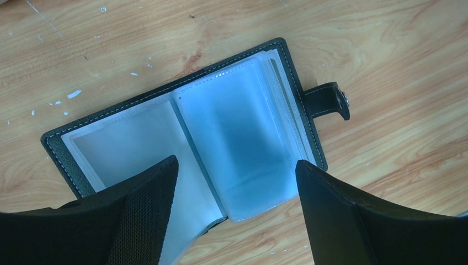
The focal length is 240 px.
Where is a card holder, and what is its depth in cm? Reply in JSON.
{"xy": [226, 118], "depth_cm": 14.8}
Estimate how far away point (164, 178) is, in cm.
12.5
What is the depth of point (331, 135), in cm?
18.2
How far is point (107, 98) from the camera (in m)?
0.15
